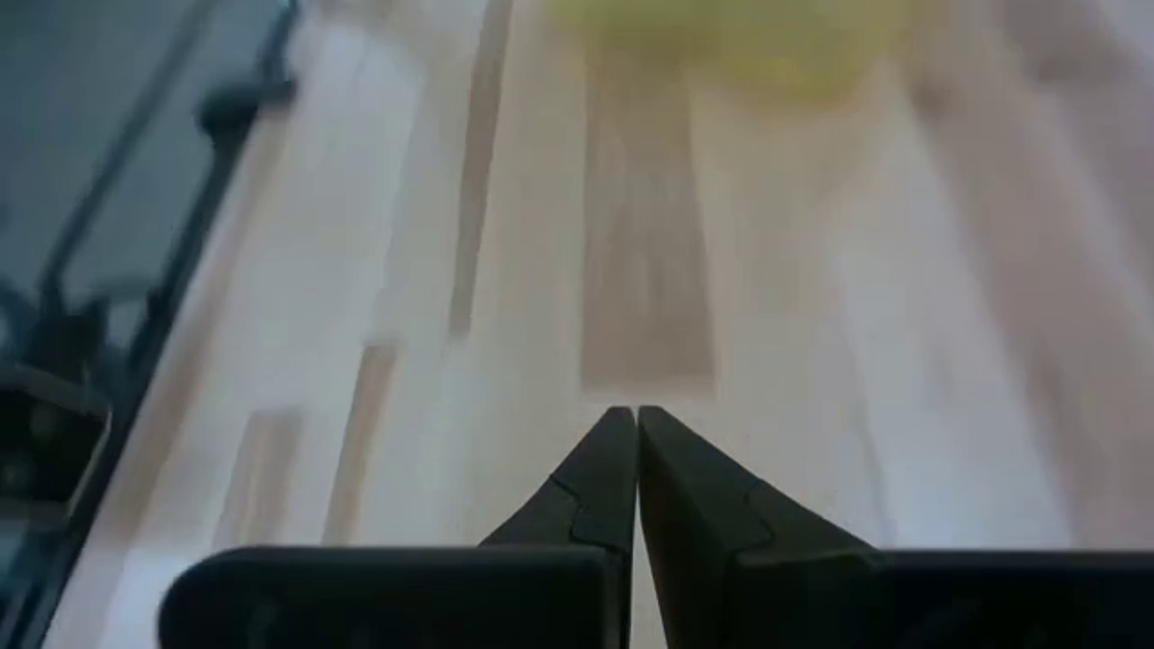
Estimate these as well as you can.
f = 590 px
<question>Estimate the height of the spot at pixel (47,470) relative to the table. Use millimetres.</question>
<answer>25</answer>
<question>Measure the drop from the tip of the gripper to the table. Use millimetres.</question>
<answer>79</answer>
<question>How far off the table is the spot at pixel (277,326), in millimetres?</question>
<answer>0</answer>
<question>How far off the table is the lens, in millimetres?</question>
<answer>183</answer>
